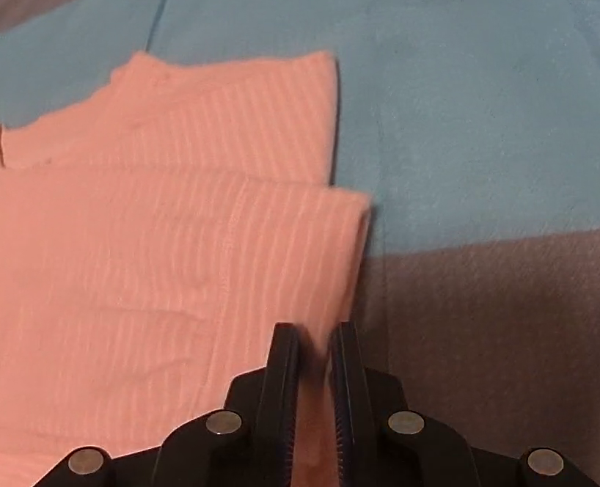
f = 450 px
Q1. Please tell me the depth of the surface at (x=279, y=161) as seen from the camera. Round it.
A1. roughly 7 in

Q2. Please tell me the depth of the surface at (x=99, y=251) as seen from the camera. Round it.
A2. roughly 7 in

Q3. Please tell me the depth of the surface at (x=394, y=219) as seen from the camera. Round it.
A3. roughly 6 in

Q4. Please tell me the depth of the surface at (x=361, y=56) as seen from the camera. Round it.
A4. roughly 8 in

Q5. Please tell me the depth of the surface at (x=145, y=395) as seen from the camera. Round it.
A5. roughly 6 in

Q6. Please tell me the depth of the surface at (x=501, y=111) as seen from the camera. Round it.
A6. roughly 6 in

